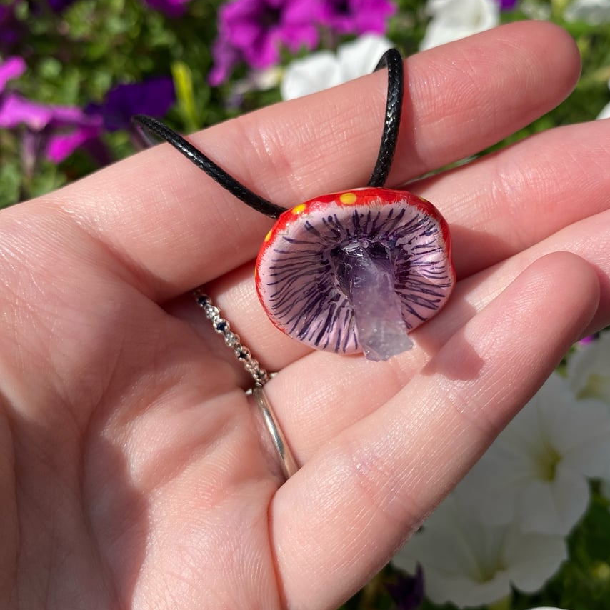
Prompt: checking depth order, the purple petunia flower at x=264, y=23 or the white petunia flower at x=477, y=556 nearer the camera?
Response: white petunia flower

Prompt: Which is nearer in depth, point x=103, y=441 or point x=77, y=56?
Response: point x=103, y=441

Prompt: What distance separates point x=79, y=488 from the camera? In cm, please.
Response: 24.6

